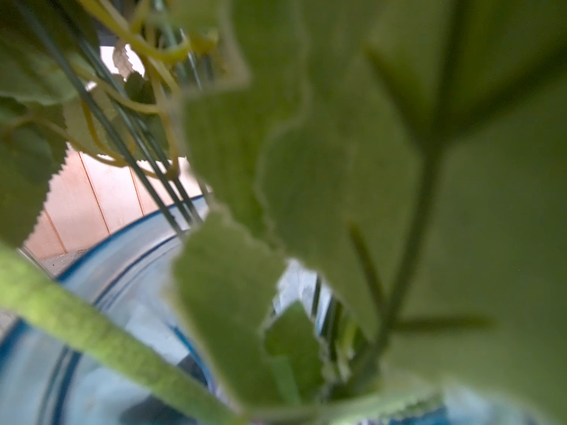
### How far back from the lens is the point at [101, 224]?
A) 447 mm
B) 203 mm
A) 447 mm

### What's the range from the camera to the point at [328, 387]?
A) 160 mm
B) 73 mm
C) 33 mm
B) 73 mm

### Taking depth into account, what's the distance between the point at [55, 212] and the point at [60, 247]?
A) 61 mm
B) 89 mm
A) 61 mm

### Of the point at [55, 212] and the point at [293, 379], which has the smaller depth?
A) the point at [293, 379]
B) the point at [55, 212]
A) the point at [293, 379]

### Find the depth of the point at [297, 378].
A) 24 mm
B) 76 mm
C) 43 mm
B) 76 mm

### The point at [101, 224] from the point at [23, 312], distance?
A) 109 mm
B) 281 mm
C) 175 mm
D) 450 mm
D) 450 mm

